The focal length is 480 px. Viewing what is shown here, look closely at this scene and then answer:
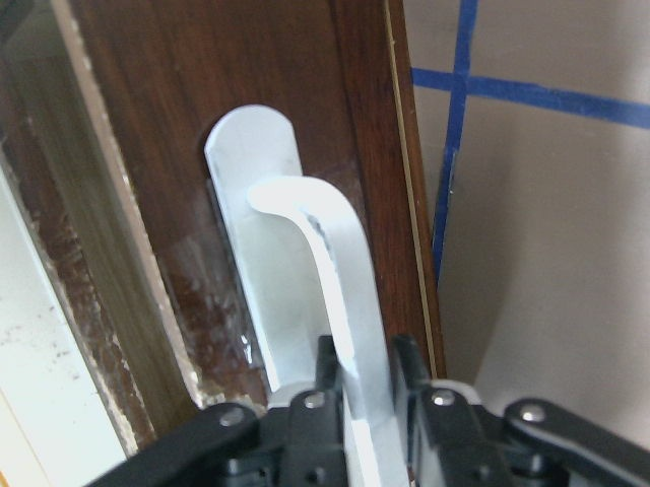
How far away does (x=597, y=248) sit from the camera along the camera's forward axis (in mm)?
231

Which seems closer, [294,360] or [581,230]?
[294,360]

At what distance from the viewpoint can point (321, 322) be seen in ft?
0.52

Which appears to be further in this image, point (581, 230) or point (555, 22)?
point (581, 230)

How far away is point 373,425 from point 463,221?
0.17 meters

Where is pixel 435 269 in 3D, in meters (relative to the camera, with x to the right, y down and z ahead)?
(0.067, 0.018, 0.314)

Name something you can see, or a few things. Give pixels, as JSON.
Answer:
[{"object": "handle", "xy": [305, 242]}]

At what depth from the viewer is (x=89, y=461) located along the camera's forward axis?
0.19 metres

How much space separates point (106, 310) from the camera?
17.9 centimetres

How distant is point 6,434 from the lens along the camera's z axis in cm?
17.1

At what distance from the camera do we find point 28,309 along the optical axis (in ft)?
0.56

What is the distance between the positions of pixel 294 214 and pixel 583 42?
15.8 centimetres

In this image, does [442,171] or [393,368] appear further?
[442,171]

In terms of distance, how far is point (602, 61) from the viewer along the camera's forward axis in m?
0.20

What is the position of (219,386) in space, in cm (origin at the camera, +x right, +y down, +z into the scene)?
(-3.5, 4.5, 14.8)

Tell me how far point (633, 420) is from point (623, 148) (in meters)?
0.15

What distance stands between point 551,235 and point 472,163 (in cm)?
5.7

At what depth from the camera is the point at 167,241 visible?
13.2 centimetres
